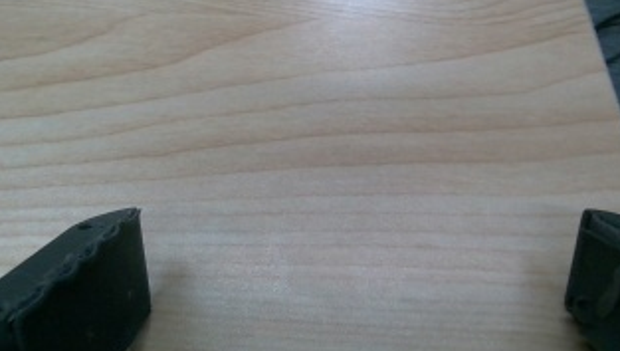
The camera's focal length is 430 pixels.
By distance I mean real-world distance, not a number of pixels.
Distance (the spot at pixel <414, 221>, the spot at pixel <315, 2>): 8 centimetres.
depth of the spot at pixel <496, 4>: 14 centimetres.
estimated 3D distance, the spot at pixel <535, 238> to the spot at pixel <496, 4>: 8 centimetres.
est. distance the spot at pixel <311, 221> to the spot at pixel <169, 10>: 9 centimetres.
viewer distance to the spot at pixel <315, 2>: 14 centimetres.
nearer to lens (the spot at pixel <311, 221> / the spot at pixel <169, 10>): The spot at pixel <311, 221>.
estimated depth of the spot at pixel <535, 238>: 10 centimetres.
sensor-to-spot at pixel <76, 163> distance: 11 centimetres.
